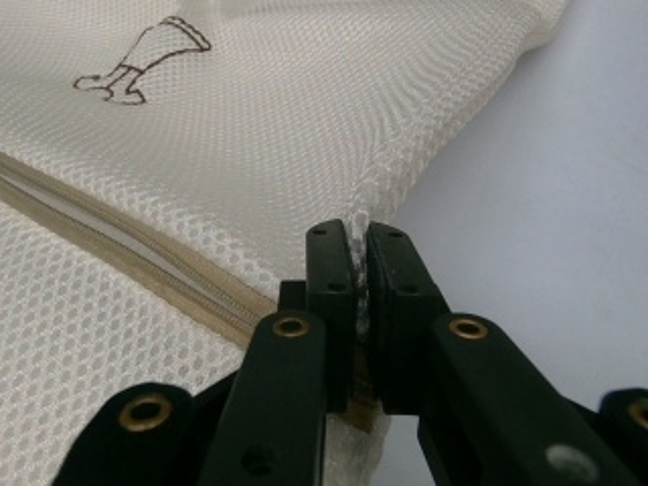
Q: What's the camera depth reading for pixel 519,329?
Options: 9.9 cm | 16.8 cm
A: 16.8 cm
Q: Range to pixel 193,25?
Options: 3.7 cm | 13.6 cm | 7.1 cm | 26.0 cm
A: 26.0 cm
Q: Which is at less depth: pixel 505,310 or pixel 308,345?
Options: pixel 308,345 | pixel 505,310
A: pixel 308,345
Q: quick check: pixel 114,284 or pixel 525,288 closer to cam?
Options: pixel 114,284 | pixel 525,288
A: pixel 114,284
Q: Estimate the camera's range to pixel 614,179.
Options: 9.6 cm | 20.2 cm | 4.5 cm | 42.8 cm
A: 20.2 cm
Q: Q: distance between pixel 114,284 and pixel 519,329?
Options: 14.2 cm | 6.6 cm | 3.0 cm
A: 14.2 cm
